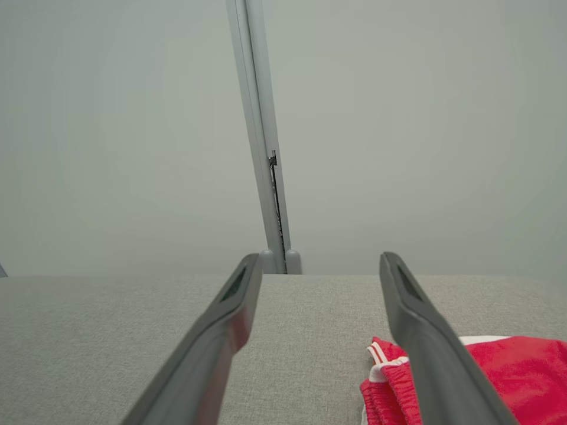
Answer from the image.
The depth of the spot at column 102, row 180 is 79.2 cm.
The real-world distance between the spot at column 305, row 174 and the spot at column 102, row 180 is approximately 52.9 cm.
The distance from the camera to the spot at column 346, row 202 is 68.0 cm.
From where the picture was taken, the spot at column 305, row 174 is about 67.6 cm away.
